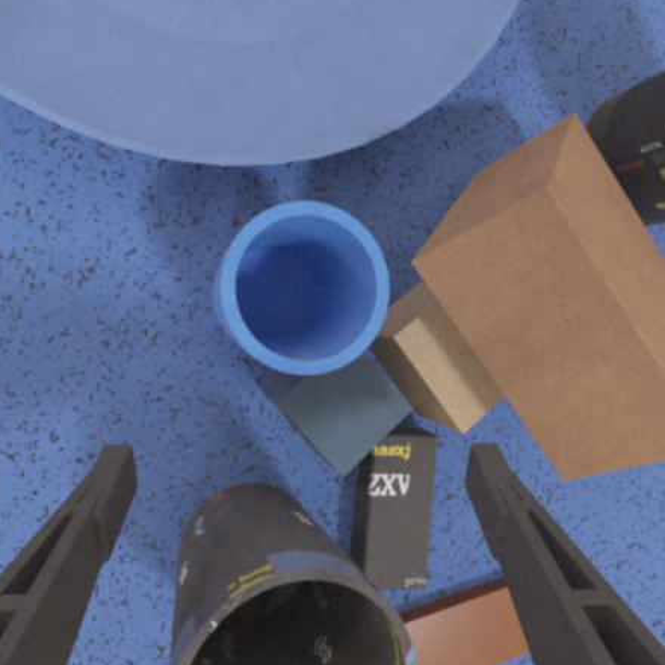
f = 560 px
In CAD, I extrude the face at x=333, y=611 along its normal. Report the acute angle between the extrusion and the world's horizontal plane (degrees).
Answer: About 3°.
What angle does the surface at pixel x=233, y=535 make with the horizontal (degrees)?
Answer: About 87°.
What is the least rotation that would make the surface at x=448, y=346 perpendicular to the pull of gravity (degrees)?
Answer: About 0°.
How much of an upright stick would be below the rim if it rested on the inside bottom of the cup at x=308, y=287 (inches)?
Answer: About 2.3 inches.
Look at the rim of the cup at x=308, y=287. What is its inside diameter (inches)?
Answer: About 1.6 inches.
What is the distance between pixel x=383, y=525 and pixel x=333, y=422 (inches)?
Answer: About 2.1 inches.
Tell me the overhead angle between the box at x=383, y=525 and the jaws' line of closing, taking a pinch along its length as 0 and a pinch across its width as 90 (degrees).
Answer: About 85°.
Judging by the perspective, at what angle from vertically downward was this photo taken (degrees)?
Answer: About 17°.
